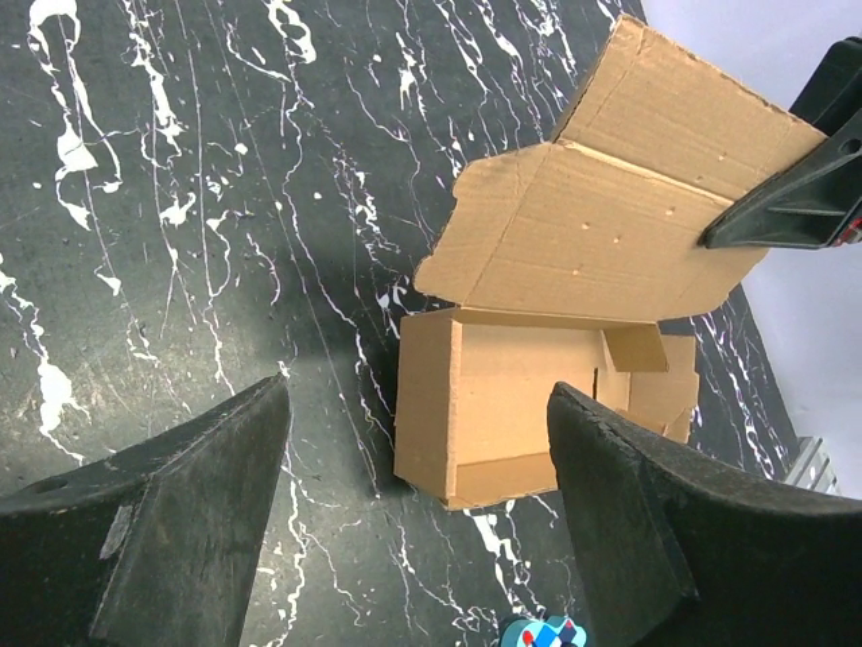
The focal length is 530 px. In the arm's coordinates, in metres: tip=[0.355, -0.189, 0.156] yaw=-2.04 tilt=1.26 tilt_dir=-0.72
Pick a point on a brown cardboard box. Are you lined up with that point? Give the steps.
Brown cardboard box: at (567, 250)
Going straight down, the gripper lands at: (239, 434)
Gap right in the picture ~ 0.114 m
Gap up in the picture ~ 0.088 m
Picture right, in the arm's axes = (cos(yaw), sin(yaw)) = (cos(-2.04), sin(-2.04)) = (-0.452, -0.892)
Picture up, in the arm's axes = (-sin(yaw), cos(yaw)) = (0.892, -0.452)
Move = gap right * picture right + gap up * picture up = 0.114 * (-0.452, -0.892) + 0.088 * (0.892, -0.452) = (0.027, -0.141) m
Goal = tip + move = (0.355, -0.189) + (0.027, -0.141) = (0.382, -0.330) m
Distance to move = sqrt(0.027**2 + (-0.141)**2) = 0.144 m
Lined up (within 0.02 m)? 0.144 >= 0.02, so no
